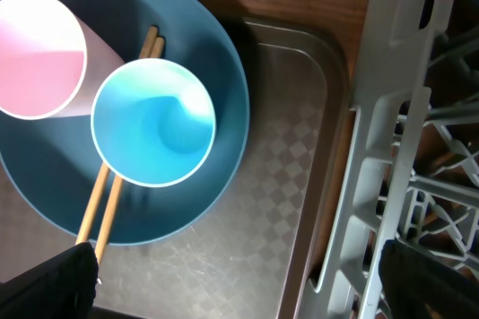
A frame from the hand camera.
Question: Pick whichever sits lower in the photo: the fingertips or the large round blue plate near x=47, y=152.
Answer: The fingertips

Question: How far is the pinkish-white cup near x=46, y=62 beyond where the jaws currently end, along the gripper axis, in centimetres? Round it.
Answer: 16

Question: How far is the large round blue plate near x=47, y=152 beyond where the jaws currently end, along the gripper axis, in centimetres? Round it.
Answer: 16

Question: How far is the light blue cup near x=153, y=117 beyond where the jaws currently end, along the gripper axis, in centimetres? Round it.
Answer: 17

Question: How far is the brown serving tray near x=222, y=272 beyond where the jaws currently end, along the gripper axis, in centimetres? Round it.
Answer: 13

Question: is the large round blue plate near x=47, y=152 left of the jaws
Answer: Yes

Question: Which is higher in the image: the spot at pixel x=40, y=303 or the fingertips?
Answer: The fingertips

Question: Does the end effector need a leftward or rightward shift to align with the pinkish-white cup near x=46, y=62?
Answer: left

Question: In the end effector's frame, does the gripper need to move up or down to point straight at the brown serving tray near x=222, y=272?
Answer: down

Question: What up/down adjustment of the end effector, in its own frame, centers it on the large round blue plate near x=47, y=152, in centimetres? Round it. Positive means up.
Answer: -3

